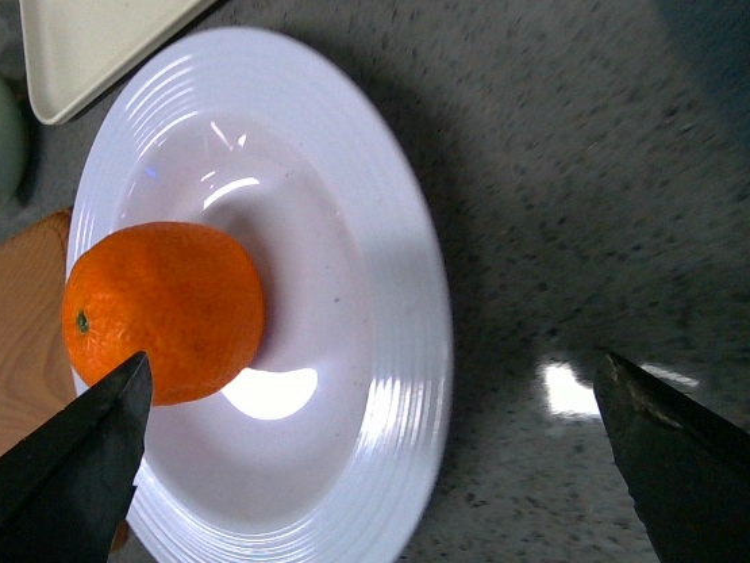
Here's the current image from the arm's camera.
Q: How wide do my fingers need to spread to hold the orange? Tell me briefly.
A: The width of the orange is 0.07 meters.
Q: What's the range from the camera to the plate? Tell me briefly.
A: The camera sees the plate at a depth of 0.15 meters.
Q: So how far away from us is the orange in this picture? Tell me briefly.
A: The orange lies at roughly 0.18 meters from the camera.
